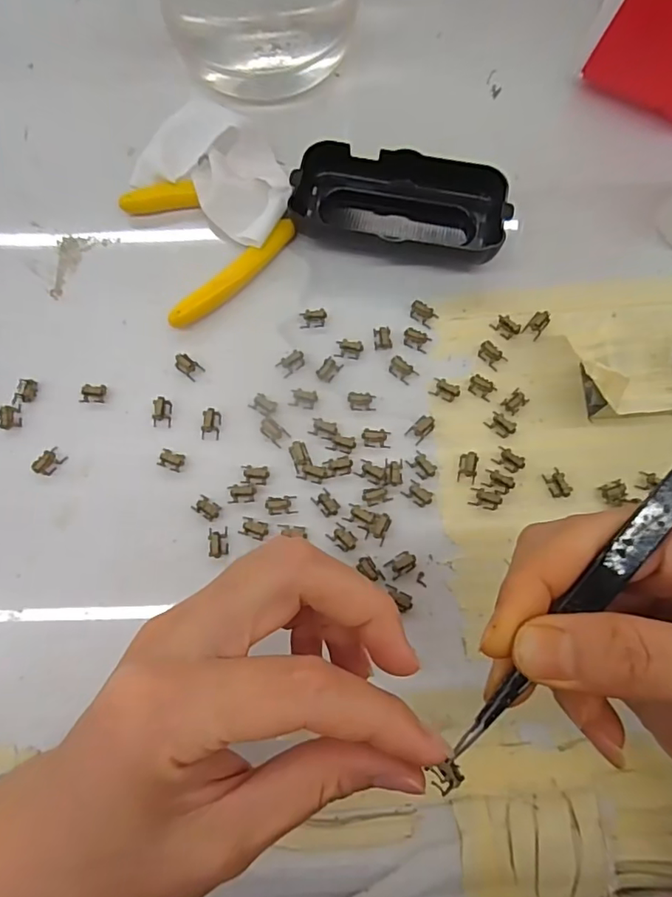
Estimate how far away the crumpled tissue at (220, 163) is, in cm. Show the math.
Opposite edges: (153, 135), (286, 208)
Physical size ≈ 8.5 cm
Size in pixels = √((286 - 153)² + (208 - 135)²) = 152 px
Focal length ≈ 540 px
Depth = focal length · physical size / size in pixels = 540 · 8.5 / 152 = 30.2 cm
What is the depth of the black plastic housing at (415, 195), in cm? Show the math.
Opposite edges: (289, 179), (513, 215)
Physical size ≈ 12.2 cm
Size in pixels = √((513 - 289)² + (215 - 179)²) = 227 px
Depth = focal length · physical size / size in pixels = 540 · 12.2 / 227 = 29.0 cm
